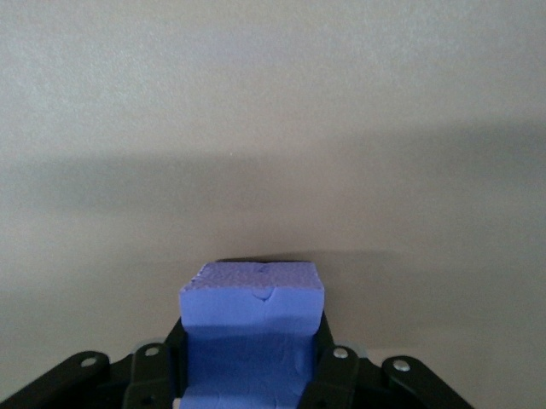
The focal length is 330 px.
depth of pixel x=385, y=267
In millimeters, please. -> 178 mm
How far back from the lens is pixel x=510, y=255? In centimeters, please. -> 17.2 cm
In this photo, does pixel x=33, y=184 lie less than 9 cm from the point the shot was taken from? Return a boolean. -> False
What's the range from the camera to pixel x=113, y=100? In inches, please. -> 6.4 in
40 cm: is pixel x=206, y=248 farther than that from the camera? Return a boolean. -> False
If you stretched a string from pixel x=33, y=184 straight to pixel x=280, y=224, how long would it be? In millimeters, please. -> 135 mm
